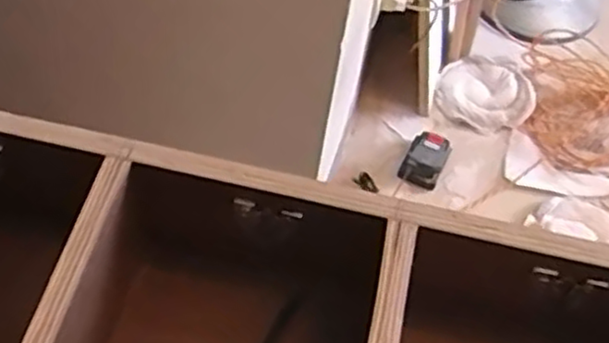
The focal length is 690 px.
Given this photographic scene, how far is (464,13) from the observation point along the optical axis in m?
1.483

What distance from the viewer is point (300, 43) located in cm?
82.3

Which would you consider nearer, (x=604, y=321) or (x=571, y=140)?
(x=604, y=321)

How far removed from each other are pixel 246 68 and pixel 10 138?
41.9cm

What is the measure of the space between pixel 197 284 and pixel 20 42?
593mm

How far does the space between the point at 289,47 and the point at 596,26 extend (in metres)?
1.010

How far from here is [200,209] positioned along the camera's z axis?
58.5 centimetres

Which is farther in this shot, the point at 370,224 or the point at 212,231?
the point at 212,231

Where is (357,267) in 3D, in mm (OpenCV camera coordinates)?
(39, 74, 525)

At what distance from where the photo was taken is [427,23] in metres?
1.270

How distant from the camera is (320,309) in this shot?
22.22 inches

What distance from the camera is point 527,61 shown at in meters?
1.513

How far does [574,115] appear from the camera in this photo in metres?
1.476

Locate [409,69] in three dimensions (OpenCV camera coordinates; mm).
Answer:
(206, -200, 1444)

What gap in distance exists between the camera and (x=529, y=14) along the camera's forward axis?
1641 mm

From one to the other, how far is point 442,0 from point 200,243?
877mm

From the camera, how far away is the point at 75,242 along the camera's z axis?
45.6cm

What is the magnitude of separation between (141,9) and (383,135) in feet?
2.284

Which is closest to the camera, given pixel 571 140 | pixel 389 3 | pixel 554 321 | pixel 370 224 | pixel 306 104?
pixel 370 224

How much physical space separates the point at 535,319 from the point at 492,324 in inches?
1.34

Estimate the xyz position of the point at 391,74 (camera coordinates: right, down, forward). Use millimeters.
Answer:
(175, -197, 1484)

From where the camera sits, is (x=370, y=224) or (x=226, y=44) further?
(x=226, y=44)

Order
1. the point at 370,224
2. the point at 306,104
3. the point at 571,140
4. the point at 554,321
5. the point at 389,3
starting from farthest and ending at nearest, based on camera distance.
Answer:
the point at 571,140 → the point at 389,3 → the point at 306,104 → the point at 554,321 → the point at 370,224
